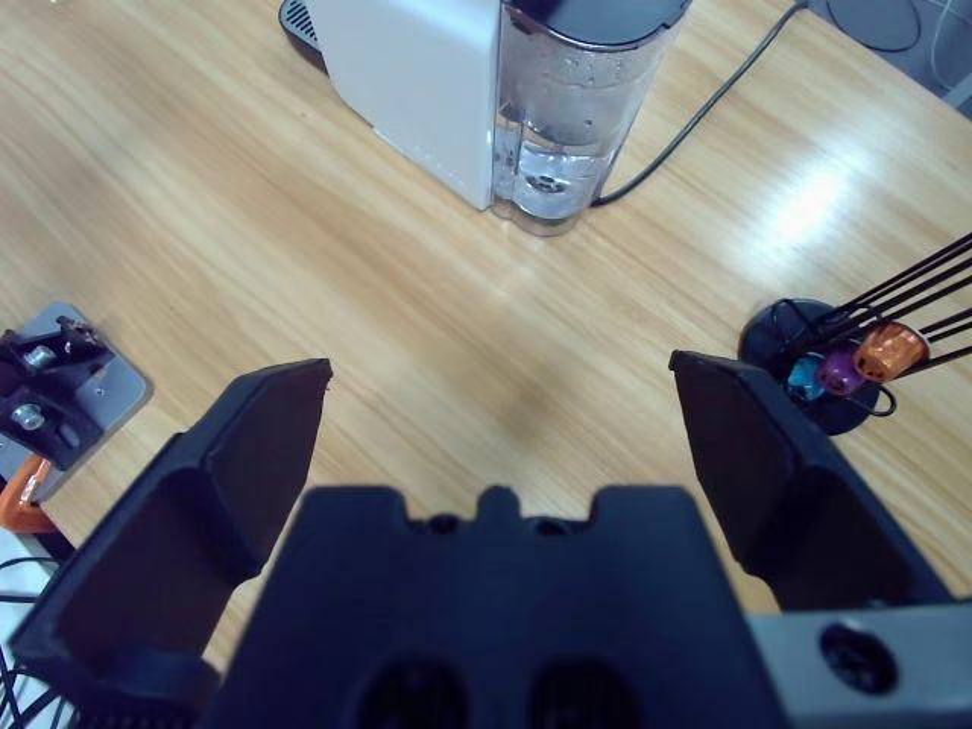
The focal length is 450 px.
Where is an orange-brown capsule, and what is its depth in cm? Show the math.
Pixel: (892, 348)
Edges: (869, 333), (905, 369)
Apparent span = sqrt((905 - 869)^2 + (369 - 333)^2) = 51 px
Actual span: about 2.8 cm
Depth = focal length * actual span / apparent span = 450 * 2.8 / 51 = 24.7 cm
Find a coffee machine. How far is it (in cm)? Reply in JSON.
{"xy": [511, 97], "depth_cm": 26.0}
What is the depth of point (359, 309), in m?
0.35
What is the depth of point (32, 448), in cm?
28.1
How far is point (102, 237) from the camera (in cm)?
35.5
